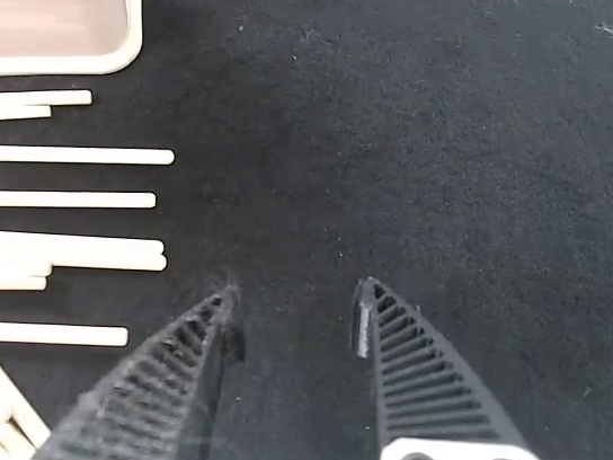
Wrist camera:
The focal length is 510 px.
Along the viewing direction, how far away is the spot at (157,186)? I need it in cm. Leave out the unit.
19.7
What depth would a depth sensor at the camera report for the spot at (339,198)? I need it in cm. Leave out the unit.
20.4
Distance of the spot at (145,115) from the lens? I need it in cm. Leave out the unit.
20.8
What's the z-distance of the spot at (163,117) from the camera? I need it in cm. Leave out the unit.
20.9
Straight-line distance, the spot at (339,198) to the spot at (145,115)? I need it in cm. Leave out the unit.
8.6
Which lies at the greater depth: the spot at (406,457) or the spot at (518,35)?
spot at (518,35)
